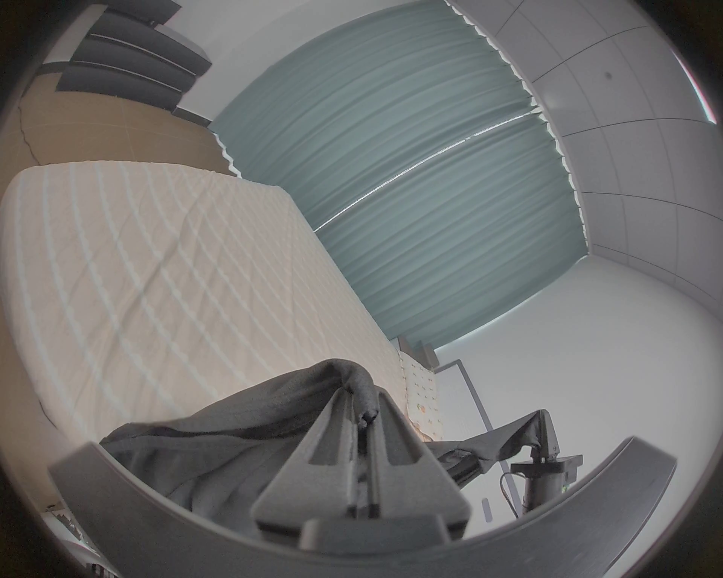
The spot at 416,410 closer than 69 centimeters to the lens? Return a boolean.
false

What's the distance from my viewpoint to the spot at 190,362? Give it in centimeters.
about 28.7 centimeters

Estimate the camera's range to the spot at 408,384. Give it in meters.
about 1.287 meters

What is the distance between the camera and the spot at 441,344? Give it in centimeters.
about 199.3 centimeters

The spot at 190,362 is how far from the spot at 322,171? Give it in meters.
about 1.642 meters

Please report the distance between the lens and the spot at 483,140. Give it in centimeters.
about 124.1 centimeters

